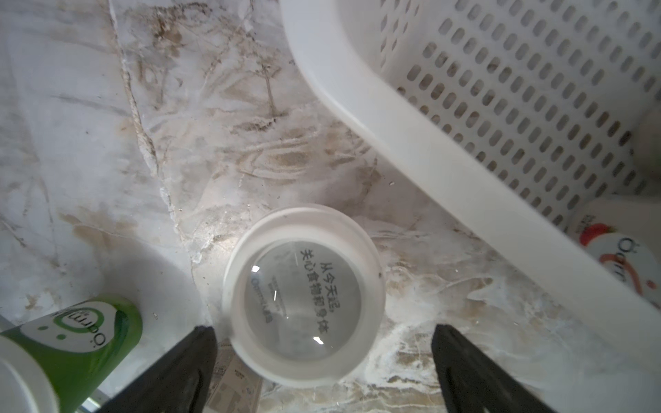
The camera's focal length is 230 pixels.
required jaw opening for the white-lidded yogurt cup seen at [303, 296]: 6.6cm.
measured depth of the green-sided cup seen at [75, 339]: 13.5cm.
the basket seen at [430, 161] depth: 5.9cm.
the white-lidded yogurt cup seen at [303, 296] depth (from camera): 10.4cm.
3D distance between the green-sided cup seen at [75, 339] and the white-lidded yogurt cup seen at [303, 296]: 14.4cm.
